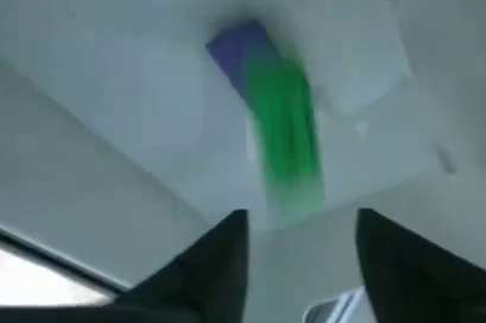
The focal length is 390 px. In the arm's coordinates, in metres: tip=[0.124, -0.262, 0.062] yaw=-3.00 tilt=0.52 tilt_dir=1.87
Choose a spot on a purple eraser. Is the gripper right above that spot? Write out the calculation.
Purple eraser: at (244, 40)
Spot straight below the gripper: (281, 93)
Gap right in the image ~ -0.013 m
Gap up in the image ~ 0.019 m
Image right, in the arm's axes = (cos(yaw), sin(yaw)) = (cos(-3.00), sin(-3.00)) = (-0.990, -0.141)
Image up, in the arm's axes = (-sin(yaw), cos(yaw)) = (0.141, -0.990)
Move = gap right * image right + gap up * image up = -0.013 * (-0.990, -0.141) + 0.019 * (0.141, -0.990) = (0.016, -0.017) m
Target = tip + move = (0.124, -0.262) + (0.016, -0.017) = (0.140, -0.279) m
Distance to move = sqrt(0.016**2 + (-0.017)**2) = 0.023 m
Lined up (within 0.02 m)? 0.023 >= 0.02, so no
